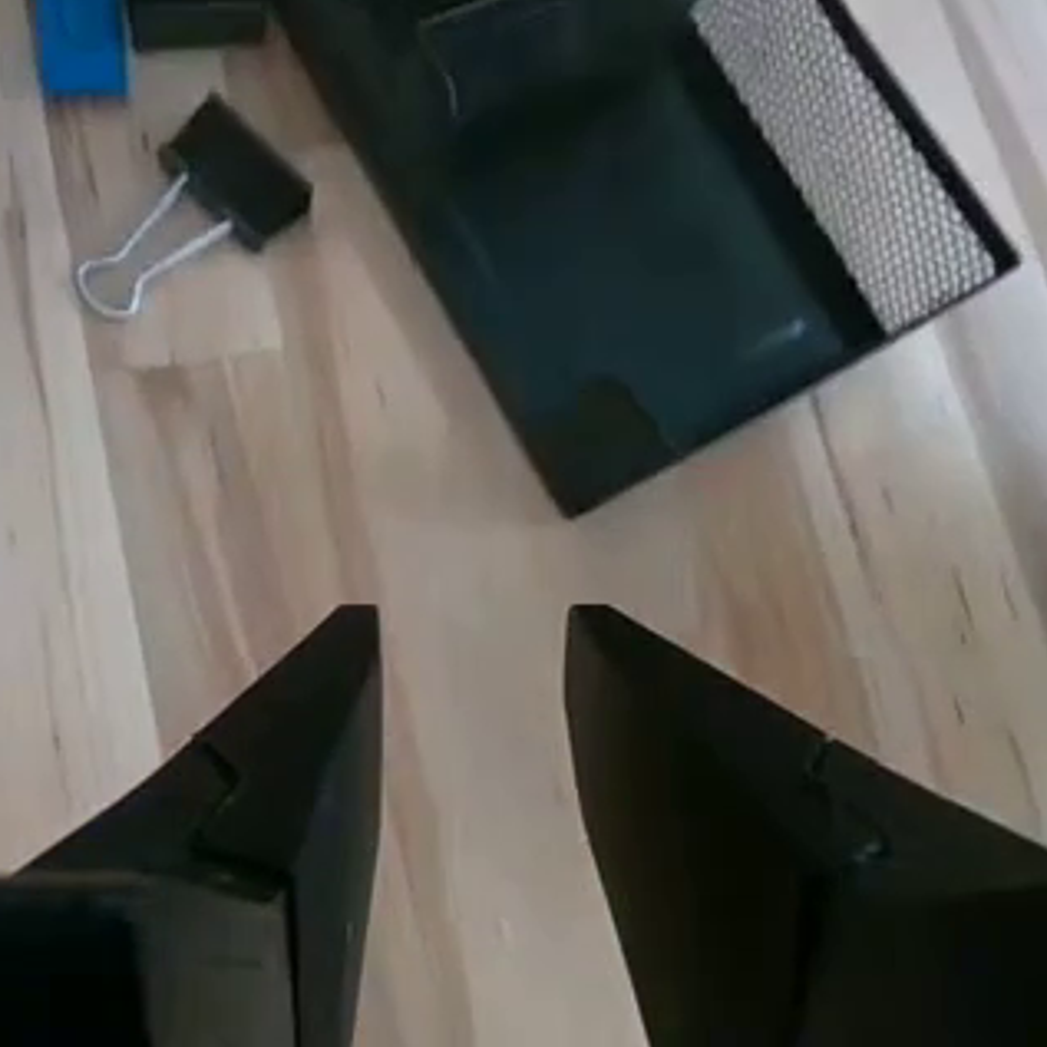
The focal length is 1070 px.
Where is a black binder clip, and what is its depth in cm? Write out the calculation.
Pixel: (222, 163)
Edges: (106, 315), (266, 147)
Span in the image = sqrt((266 - 106)^2 + (315 - 147)^2) = 232 px
Real span: about 5.3 cm
Distance from the camera = focal length * real span / span in the image = 1070 * 5.3 / 232 = 24.4 cm
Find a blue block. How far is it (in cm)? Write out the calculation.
Pixel: (84, 51)
Edges: (34, 11), (123, 11)
Span in the image = 123 - 34 = 89 px
Real span: about 2.0 cm
Distance from the camera = focal length * real span / span in the image = 1070 * 2.0 / 89 = 24.0 cm
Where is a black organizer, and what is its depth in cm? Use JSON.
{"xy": [691, 216], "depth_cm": 27.8}
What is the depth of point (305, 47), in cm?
26.0
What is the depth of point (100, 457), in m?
0.23
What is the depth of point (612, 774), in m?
0.09
